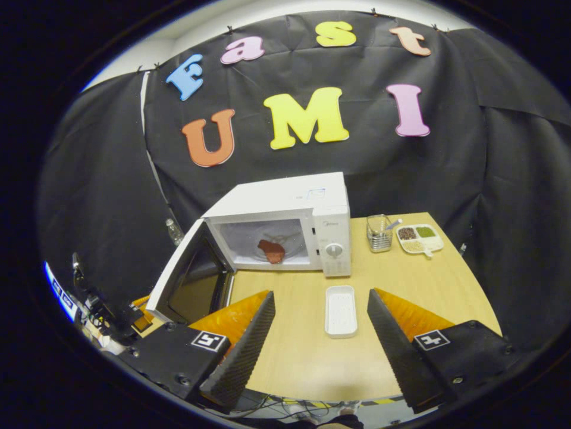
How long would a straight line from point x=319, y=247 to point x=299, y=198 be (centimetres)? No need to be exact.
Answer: 15 cm
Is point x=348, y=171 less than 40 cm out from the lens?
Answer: no
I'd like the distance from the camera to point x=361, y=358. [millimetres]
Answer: 268 mm
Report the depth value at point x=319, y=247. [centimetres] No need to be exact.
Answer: 47 cm
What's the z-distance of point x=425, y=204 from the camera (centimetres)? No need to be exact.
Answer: 77 cm
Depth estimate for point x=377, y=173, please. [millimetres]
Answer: 781 mm
